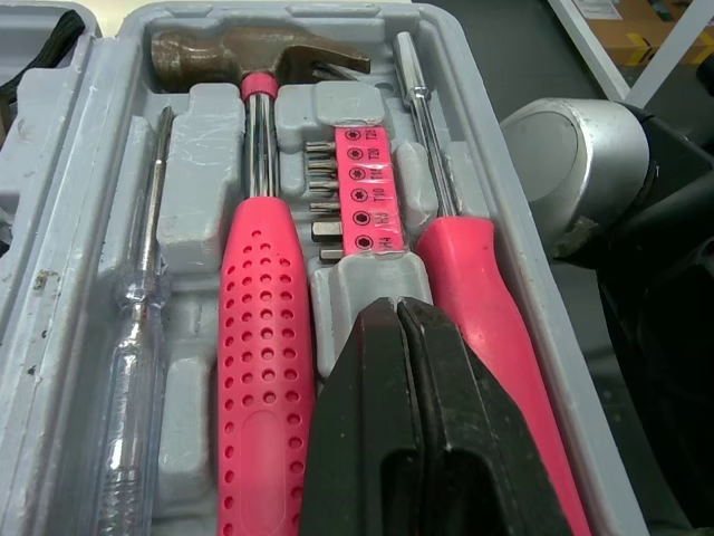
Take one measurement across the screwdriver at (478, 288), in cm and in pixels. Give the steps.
Physical size ≈ 1.7 cm
Endpoints: (436, 302), (503, 281)
Size in the image = √((503 - 436)² + (302 - 281)²) = 70 px
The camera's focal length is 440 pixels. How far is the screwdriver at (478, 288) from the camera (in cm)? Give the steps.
Depth = focal length · physical size / size in the image = 440 · 1.7 / 70 = 10.7 cm
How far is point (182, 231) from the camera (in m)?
0.110
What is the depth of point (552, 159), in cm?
24.5
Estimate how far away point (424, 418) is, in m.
0.062
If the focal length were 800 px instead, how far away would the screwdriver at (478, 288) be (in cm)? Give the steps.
Depth = focal length · physical size / size in the image = 800 · 1.7 / 70 = 19.4 cm
